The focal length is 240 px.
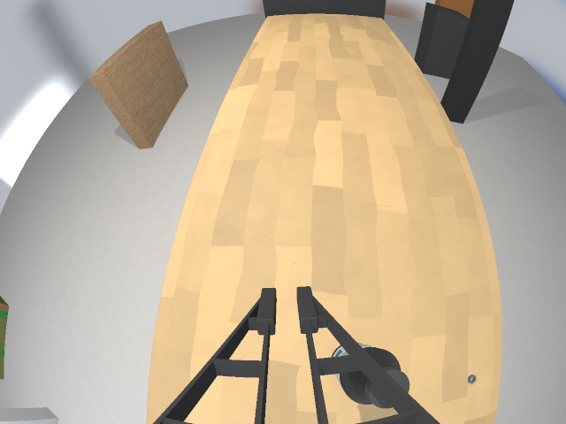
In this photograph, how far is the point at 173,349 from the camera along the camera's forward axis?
0.290 m

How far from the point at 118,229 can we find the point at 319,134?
1485 millimetres

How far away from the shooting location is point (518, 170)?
121.4cm

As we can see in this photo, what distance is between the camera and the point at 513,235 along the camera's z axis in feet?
3.306

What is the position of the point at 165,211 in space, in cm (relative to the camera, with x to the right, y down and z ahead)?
(-71.7, -0.3, 134.3)

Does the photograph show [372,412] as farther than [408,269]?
No

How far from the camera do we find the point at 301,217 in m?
0.371

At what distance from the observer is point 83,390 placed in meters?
0.811

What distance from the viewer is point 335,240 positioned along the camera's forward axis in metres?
0.347

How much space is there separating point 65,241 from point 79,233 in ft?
0.657

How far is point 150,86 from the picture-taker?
148.2 cm

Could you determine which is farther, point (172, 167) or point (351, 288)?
point (172, 167)

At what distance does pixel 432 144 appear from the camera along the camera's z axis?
0.416 m

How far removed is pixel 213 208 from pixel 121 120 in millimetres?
1572

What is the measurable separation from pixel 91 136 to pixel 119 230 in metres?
1.532

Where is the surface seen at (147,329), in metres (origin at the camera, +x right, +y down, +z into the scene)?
(-0.717, 0.619, 1.015)

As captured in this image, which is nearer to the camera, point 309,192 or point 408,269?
point 408,269
